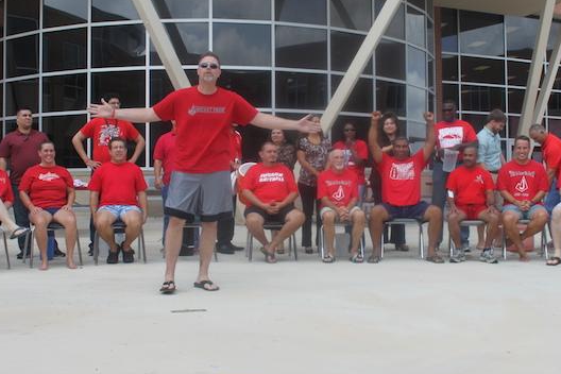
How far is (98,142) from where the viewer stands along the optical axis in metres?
8.36

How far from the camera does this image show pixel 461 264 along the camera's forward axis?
294 inches

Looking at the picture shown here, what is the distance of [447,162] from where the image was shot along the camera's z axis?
327 inches

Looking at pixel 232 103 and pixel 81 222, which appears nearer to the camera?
pixel 232 103

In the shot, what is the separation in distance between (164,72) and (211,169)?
7.96 m

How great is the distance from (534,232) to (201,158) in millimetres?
3986

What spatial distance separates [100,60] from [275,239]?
7.18m

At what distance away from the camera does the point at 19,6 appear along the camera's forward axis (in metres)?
14.1

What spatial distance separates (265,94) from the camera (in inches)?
525

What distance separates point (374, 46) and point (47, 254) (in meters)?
6.32

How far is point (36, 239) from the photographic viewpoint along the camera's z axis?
707 cm

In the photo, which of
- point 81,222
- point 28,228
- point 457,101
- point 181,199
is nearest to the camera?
point 181,199

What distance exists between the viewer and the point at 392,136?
25.8 ft

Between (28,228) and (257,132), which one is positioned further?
(257,132)

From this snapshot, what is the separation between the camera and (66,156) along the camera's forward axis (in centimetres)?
1342

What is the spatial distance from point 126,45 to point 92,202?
652 cm

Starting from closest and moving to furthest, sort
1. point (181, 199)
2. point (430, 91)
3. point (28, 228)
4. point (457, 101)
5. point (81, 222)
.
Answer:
point (181, 199) < point (28, 228) < point (81, 222) < point (430, 91) < point (457, 101)

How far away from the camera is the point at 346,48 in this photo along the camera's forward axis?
1406 cm

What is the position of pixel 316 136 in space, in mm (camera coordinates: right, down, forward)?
(407, -577, 8366)

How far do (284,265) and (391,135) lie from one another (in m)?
1.82

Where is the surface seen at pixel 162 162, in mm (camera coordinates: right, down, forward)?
(-1345, -284, 8317)

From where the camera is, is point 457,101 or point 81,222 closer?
point 81,222

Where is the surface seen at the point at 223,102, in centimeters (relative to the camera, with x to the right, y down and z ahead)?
(-42, -63, 546)
